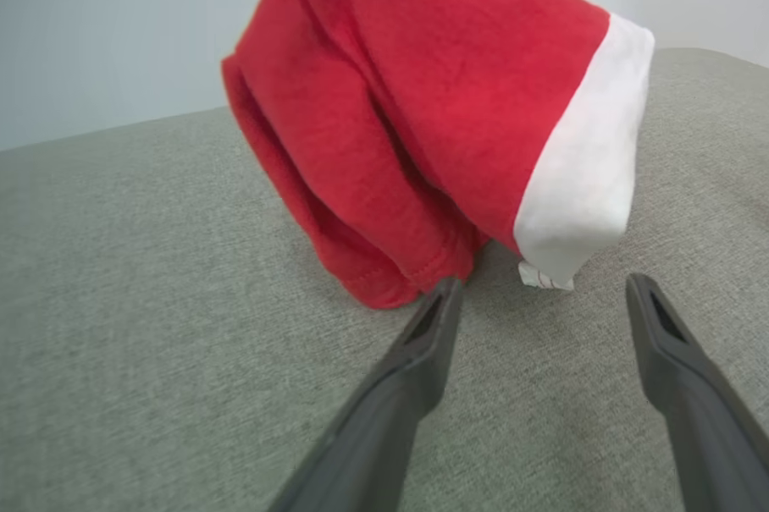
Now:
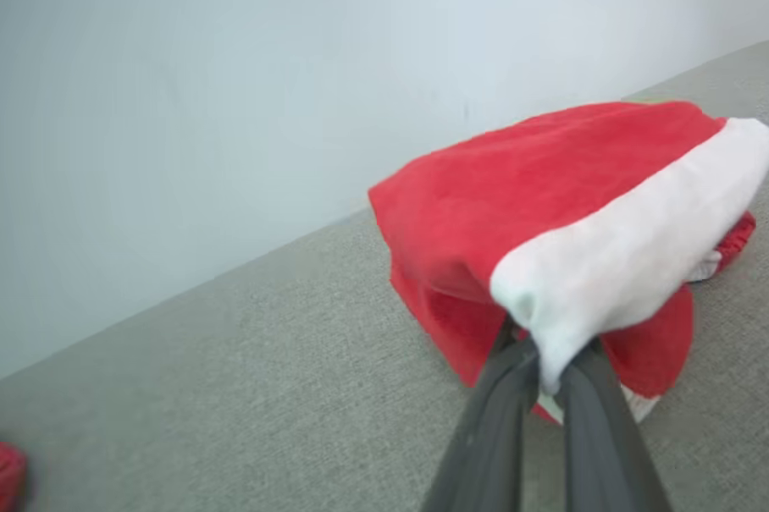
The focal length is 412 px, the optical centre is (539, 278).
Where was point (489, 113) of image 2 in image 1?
hidden
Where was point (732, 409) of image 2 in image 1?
[506, 345]
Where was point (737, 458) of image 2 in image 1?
[492, 392]
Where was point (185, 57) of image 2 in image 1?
out of view
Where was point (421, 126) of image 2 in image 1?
hidden
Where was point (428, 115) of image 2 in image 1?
hidden
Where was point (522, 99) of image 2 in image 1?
hidden
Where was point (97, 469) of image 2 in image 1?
out of view
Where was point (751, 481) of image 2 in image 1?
[498, 416]
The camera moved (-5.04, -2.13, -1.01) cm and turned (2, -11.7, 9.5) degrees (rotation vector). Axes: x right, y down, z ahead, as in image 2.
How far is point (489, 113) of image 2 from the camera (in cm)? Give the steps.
Same point in image 1: hidden, so can't triangulate
Depth by eye ≈ 52.0 cm
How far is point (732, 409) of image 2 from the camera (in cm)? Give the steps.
Same point in image 1: (506, 345)
Lens distortion: small
Without the rotation = (506, 345) rotated by (-2, 11.7, -9.5) degrees = (603, 358)
Parallax in x = 603 − 732 = -129 px
Pixels from centre = 603 − 539 = 64 px
Depth = (focal length × move right − pixels from centre × move ahead) / parallax = (412 × (-5.04) − 64 × (-1.01)) / (-129) = (-2076.48 − (-64.64)) / (-129) = -2011.84 / (-129) = 15.6 cm
